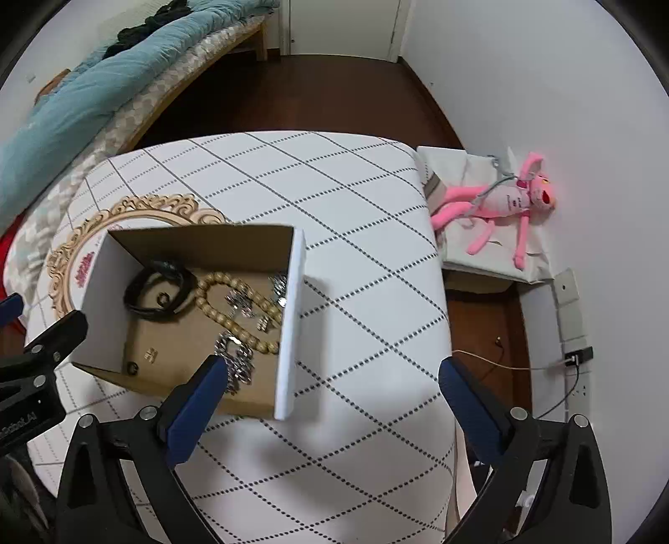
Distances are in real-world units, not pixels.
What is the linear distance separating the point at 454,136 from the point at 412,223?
41.89 inches

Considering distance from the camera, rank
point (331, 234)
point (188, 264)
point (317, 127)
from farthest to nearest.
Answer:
point (317, 127) → point (331, 234) → point (188, 264)

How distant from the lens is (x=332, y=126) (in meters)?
1.002

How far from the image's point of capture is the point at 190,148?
0.296m

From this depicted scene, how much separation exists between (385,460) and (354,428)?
1.57 inches

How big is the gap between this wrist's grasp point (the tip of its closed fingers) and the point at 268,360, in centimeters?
9.1

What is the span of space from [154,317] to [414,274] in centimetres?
25.5

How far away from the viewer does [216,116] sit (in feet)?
3.316

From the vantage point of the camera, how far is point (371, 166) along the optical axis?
11.57 inches

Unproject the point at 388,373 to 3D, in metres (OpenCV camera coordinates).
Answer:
(0.047, 0.074, 0.202)

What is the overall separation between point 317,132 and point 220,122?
1.025m

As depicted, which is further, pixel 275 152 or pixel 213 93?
pixel 213 93

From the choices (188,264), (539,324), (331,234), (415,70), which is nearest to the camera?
(188,264)

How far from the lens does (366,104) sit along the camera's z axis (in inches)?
43.91

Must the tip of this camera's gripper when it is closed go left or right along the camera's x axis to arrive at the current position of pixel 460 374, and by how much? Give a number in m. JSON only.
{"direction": "right", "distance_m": 0.049}

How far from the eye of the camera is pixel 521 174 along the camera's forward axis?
1.671 feet

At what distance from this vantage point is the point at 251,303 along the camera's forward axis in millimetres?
214

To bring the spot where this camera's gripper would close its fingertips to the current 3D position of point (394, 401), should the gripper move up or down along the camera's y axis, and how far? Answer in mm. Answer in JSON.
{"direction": "down", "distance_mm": 59}

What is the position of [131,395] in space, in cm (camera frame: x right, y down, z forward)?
(-19.2, 10.5, 17.3)

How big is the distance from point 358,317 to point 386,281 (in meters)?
0.044

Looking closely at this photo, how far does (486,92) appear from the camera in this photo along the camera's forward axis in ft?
2.125

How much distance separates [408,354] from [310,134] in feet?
0.994

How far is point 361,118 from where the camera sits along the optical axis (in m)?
1.050

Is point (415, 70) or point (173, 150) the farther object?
point (415, 70)

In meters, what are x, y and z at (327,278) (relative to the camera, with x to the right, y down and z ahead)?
(-0.004, -0.005, 0.232)

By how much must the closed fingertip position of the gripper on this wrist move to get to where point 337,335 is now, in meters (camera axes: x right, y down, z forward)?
(0.003, 0.006, 0.084)
